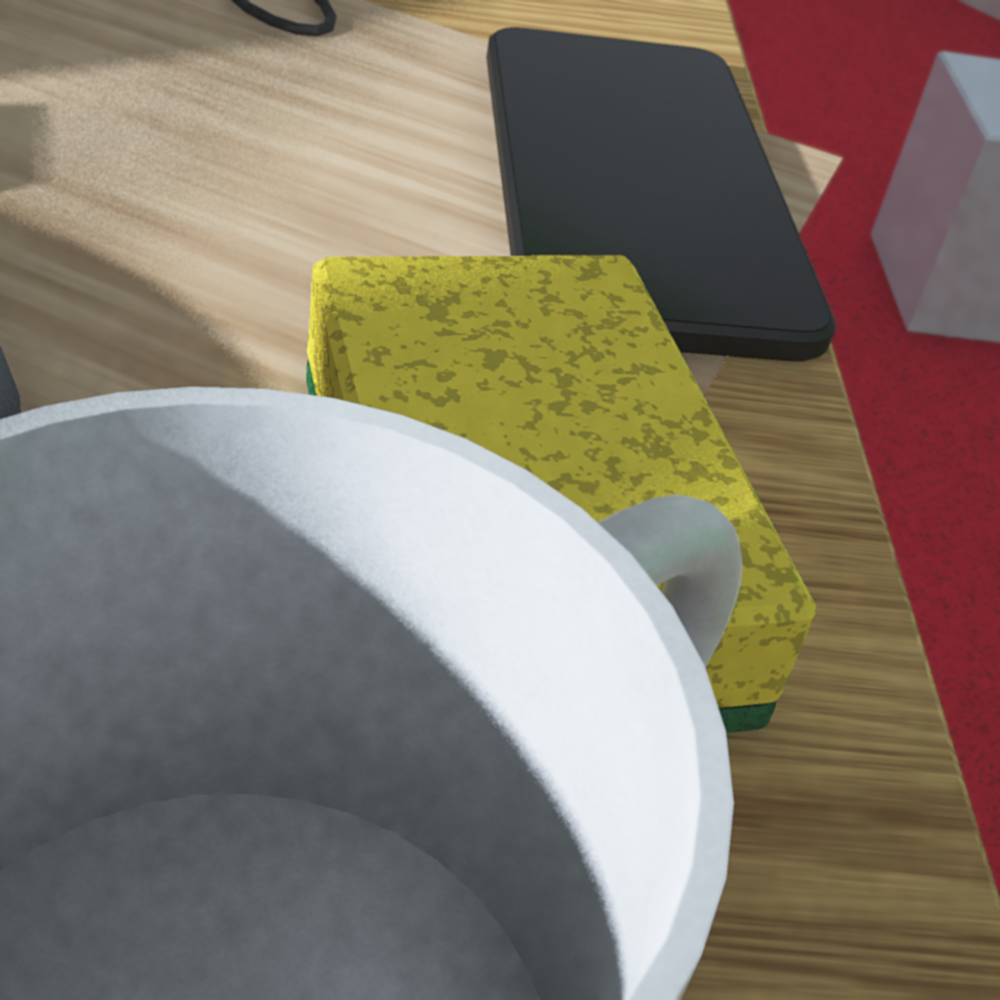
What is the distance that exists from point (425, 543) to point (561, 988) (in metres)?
0.06

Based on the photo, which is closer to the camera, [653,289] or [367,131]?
[653,289]

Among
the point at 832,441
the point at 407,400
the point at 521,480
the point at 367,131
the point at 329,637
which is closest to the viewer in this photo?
the point at 521,480

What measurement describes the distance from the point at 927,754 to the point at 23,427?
0.16m

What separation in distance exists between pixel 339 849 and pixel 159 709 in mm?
34

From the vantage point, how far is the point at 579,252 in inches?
12.50

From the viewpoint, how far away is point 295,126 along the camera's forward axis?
360mm

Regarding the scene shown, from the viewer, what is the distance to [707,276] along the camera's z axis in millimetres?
318

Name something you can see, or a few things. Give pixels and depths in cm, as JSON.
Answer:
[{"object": "phone", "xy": [654, 186], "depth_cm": 34.6}]

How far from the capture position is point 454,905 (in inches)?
7.56

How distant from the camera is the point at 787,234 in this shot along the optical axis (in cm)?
33.8

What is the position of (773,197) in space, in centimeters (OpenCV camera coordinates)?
(7.0, -7.7, 35.1)

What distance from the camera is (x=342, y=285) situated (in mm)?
256

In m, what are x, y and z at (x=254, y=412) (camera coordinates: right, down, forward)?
(-0.027, -0.010, 0.154)

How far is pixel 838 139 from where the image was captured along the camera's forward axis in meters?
2.12

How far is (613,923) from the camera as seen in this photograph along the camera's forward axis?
0.15 meters

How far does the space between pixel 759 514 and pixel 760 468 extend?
0.06 metres

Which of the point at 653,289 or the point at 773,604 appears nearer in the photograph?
the point at 773,604
